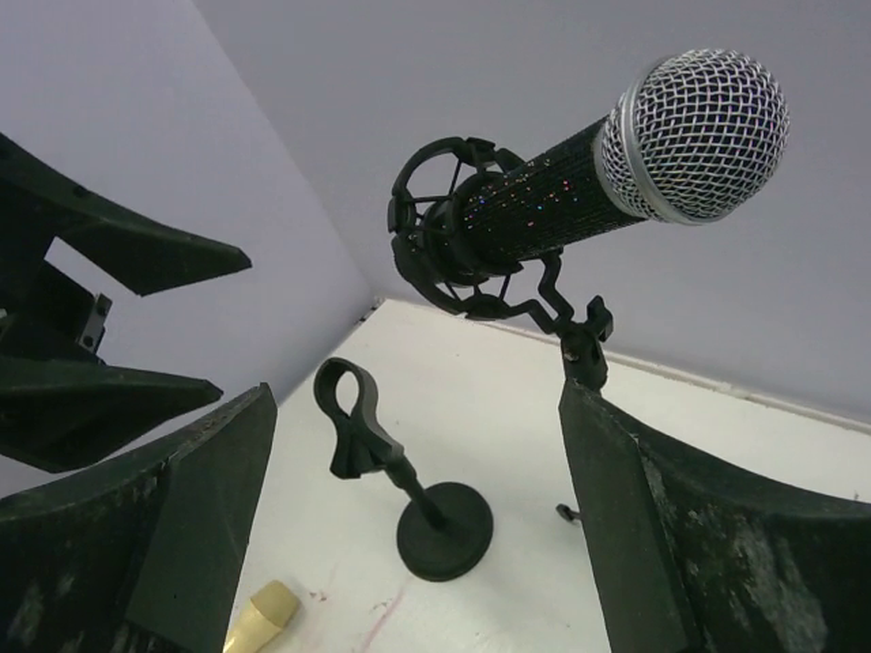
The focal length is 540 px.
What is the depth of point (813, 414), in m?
0.53
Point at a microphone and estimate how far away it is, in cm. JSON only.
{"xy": [690, 142], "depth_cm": 14.4}
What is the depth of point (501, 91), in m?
0.52
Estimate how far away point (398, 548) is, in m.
0.59
